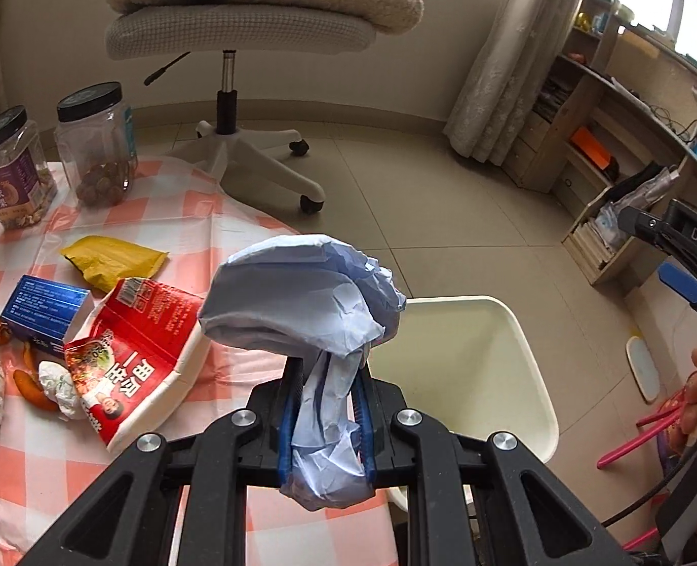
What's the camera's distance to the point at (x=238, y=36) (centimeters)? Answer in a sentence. Relative to the camera, the point at (x=238, y=36) sits at a depth of 32.3 cm.
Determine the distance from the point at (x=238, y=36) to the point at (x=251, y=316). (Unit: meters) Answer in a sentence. The 3D distance between the point at (x=238, y=36) and the point at (x=251, y=316) comes to 0.449 m.
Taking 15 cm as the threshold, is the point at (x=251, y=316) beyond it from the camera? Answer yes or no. No
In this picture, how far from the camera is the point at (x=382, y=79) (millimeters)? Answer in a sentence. The point at (x=382, y=79) has a depth from the camera of 1125 mm.
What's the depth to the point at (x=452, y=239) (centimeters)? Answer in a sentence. The range from the camera to the point at (x=452, y=239) is 89.1 cm.
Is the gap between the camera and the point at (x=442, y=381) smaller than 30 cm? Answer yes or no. No
